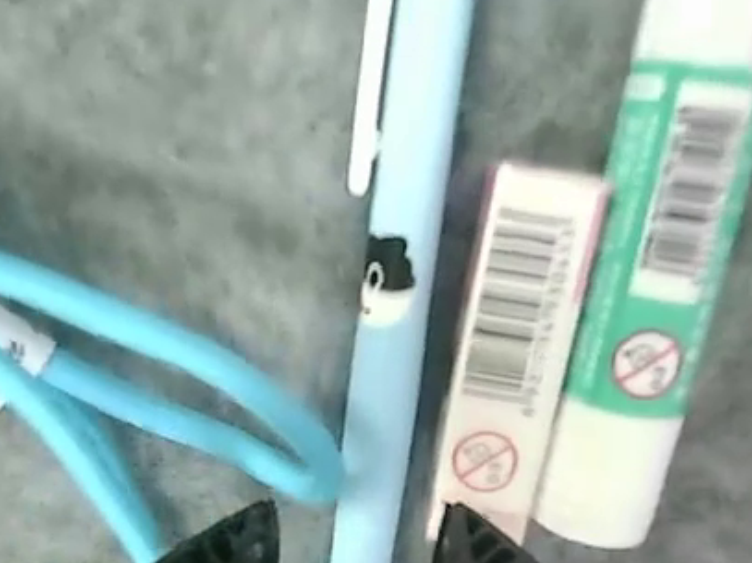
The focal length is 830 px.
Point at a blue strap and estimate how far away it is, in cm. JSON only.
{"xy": [133, 327], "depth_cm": 12.2}
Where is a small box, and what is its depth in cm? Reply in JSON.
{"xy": [510, 364], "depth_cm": 13.4}
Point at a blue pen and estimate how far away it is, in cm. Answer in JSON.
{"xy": [409, 235], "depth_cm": 13.0}
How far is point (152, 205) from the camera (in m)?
0.134
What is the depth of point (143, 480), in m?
0.150
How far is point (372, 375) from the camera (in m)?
0.137
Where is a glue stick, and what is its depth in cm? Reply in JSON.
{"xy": [667, 216], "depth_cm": 12.2}
